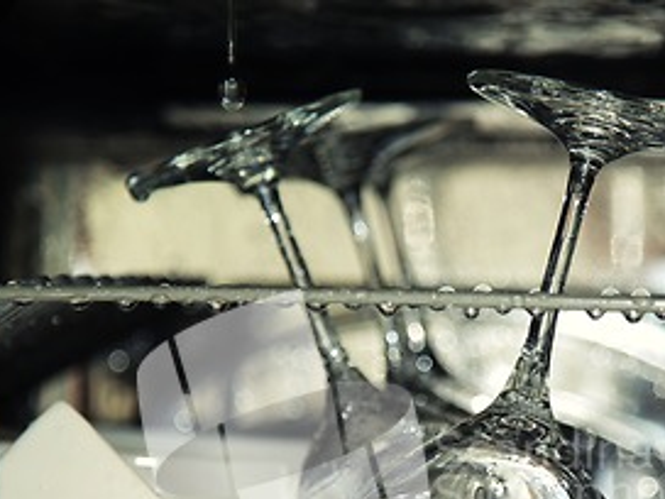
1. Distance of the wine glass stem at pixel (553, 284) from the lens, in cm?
Around 67.4 cm
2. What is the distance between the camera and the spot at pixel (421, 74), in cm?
Around 89.4 cm
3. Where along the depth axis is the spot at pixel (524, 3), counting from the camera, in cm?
Around 78.5 cm
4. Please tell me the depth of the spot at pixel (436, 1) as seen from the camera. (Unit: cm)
Around 77.9 cm
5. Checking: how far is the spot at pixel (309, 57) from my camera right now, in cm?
Around 86.6 cm
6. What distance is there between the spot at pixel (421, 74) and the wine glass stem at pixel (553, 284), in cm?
Around 23.9 cm
